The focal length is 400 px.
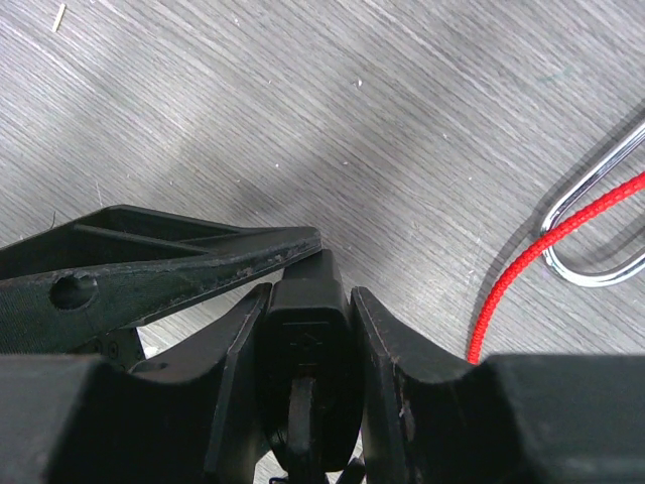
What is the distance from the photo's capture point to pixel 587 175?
6.43 inches

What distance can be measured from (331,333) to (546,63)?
5.69 inches

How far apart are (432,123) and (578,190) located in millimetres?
67

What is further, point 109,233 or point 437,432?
point 109,233

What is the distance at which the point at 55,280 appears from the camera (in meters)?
0.088

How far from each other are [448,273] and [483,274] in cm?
1.6

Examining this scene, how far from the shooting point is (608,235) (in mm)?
176

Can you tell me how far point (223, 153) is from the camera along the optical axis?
0.191 m

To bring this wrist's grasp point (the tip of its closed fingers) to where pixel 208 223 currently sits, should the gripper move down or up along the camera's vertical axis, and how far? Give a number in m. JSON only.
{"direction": "up", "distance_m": 0.027}

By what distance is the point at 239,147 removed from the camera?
7.43 inches

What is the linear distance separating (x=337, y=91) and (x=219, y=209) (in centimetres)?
8.0

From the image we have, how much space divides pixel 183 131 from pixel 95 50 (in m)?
0.055

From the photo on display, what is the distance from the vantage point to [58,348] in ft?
0.298

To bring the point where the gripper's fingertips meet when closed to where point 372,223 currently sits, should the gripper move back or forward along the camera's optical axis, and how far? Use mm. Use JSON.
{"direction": "forward", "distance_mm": 41}

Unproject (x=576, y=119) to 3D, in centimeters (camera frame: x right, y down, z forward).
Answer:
(10.9, -5.3, 16.4)

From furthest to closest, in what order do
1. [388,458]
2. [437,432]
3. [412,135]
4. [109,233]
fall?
[412,135]
[109,233]
[388,458]
[437,432]

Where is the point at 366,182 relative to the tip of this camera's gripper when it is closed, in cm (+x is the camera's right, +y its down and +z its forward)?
(2.5, -4.8, 3.5)

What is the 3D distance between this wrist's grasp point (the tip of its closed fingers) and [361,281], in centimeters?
5.6

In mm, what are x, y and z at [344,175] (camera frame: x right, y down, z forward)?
(13, -33, 185)

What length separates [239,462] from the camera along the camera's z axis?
9.1 cm

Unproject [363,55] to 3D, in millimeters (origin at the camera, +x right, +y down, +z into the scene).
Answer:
(20, -82, 169)

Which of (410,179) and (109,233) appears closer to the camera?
(109,233)

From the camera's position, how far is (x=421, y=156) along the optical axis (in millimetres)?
178

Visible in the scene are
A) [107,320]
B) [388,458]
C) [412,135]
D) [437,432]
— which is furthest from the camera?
[412,135]

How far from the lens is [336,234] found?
19.4 cm

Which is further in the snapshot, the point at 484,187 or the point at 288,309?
the point at 484,187

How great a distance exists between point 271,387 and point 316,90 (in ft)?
0.423
